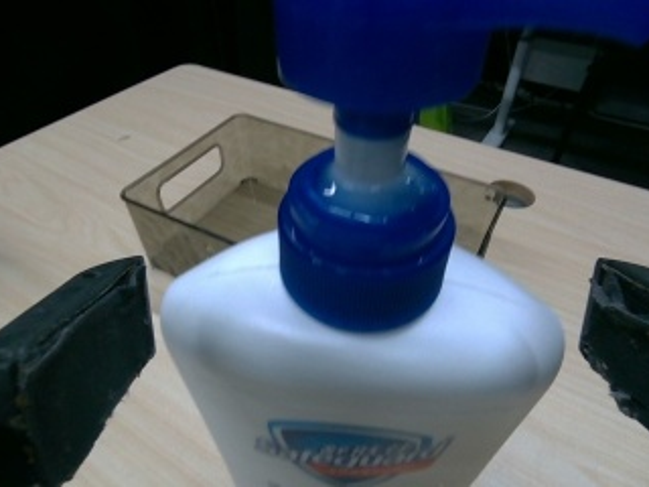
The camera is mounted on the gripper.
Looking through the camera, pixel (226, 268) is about 10 centimeters away.
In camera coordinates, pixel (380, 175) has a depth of 8 centimeters.
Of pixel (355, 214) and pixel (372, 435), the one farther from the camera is pixel (372, 435).
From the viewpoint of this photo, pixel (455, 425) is 10 centimeters away.
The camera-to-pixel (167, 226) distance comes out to 33 centimeters.
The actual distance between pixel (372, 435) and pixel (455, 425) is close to 2 centimeters.
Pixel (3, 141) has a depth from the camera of 119 centimeters.
